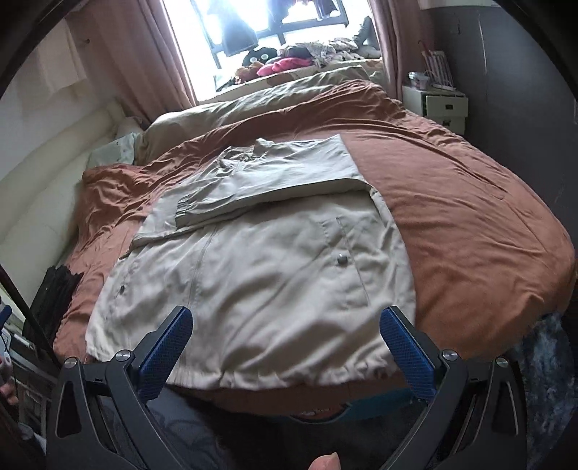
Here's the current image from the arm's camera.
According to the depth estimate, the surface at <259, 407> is 23cm from the camera.
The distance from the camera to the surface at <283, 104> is 100cm.
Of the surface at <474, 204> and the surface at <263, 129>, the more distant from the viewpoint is the surface at <263, 129>.
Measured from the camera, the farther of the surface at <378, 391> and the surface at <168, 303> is the surface at <168, 303>.
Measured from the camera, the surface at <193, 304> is 35cm away.
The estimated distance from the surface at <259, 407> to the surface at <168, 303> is 24cm.
